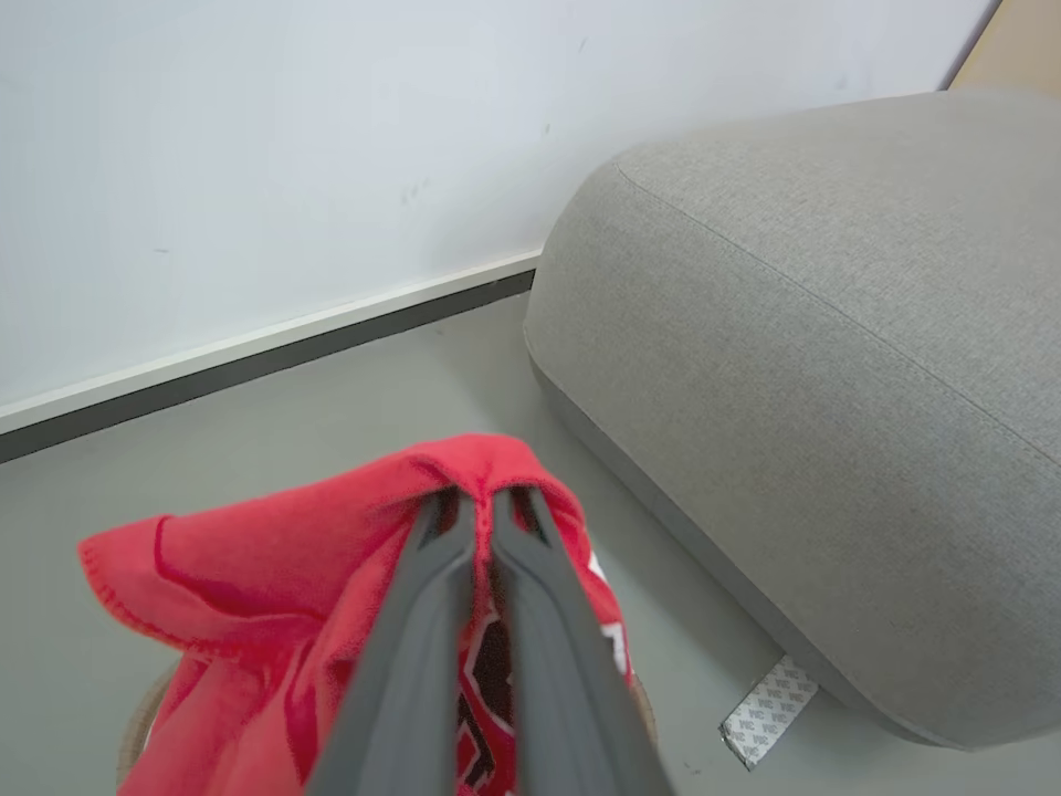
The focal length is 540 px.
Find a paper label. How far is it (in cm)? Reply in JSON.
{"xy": [767, 709], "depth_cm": 49.9}
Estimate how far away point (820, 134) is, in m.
0.490
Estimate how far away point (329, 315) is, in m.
0.686
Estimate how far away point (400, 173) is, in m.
0.620
